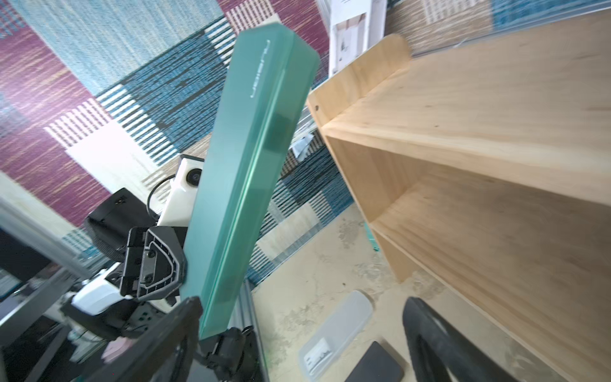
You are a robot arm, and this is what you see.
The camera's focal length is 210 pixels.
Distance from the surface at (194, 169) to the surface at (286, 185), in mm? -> Somewhere around 580 mm.
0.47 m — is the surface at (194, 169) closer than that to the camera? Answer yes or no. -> yes
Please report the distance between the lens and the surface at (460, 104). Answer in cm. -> That's 19.6 cm.
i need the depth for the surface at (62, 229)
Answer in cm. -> 60.0 cm from the camera.
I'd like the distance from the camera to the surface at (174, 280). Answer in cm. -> Roughly 18.6 cm from the viewpoint.
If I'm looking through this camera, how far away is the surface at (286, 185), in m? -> Maybe 0.817 m.
